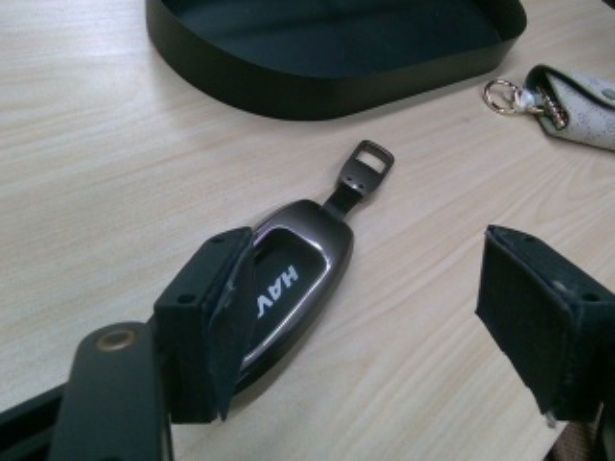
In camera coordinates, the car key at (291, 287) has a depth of 15.3 centimeters.
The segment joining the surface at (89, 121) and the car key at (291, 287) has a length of 12.1 centimeters.
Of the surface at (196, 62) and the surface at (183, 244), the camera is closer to the surface at (183, 244).
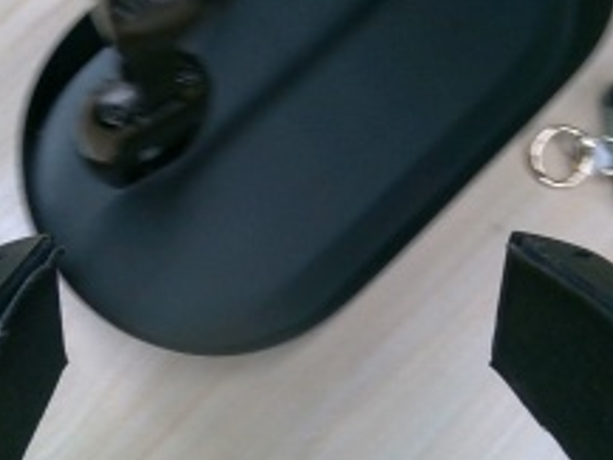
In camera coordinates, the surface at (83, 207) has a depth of 24.4 centimeters.
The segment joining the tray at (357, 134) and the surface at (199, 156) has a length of 7.2 centimeters.
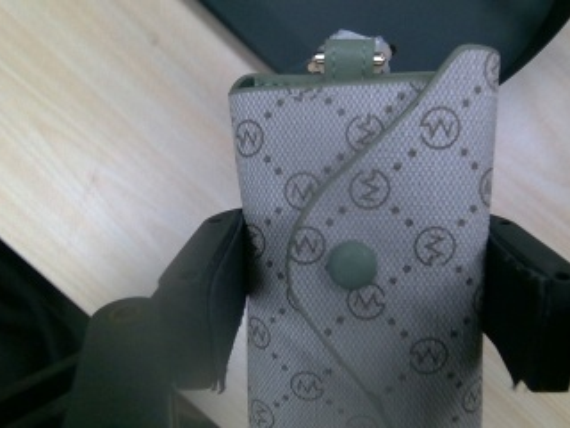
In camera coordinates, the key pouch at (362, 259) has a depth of 7.8 centimeters.
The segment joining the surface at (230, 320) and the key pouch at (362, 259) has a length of 3.0 centimeters.
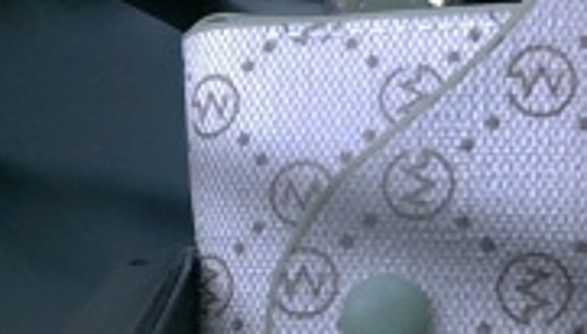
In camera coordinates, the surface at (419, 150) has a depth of 8.0 centimeters.
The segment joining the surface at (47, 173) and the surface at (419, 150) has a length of 14.5 centimeters.
